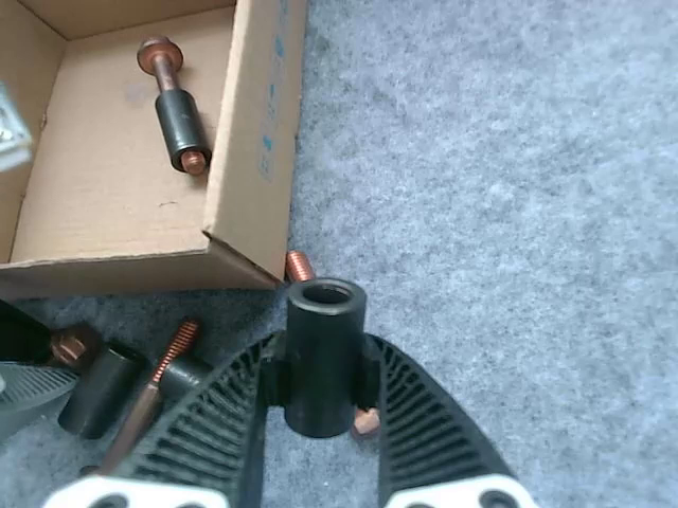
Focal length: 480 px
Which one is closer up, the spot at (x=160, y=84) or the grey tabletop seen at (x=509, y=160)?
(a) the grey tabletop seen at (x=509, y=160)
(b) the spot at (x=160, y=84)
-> (a)
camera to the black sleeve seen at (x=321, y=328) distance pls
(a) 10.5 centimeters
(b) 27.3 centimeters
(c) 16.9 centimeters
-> (a)
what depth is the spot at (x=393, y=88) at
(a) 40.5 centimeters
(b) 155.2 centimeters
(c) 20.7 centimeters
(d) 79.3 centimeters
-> (c)
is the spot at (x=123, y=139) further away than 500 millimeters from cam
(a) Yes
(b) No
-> (b)
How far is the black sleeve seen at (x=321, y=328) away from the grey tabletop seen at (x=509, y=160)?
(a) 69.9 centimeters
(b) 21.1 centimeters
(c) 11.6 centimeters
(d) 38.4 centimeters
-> (c)
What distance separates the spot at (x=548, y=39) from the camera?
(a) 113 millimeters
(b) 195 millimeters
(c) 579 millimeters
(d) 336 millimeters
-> (b)
